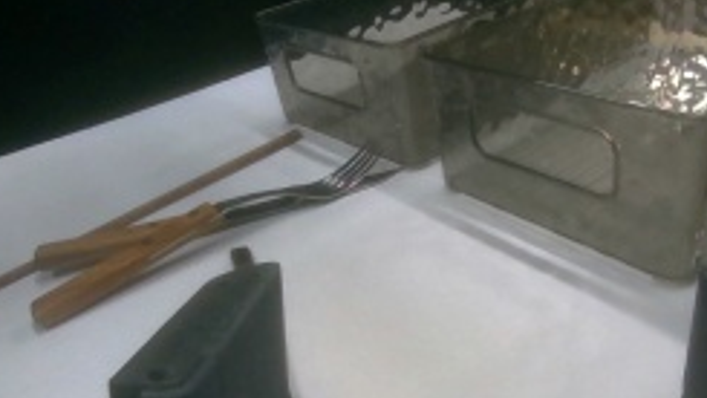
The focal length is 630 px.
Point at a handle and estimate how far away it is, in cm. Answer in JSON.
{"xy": [122, 266], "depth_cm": 30.7}
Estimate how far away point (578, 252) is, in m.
0.29
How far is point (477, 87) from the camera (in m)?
0.29
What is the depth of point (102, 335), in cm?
28.7
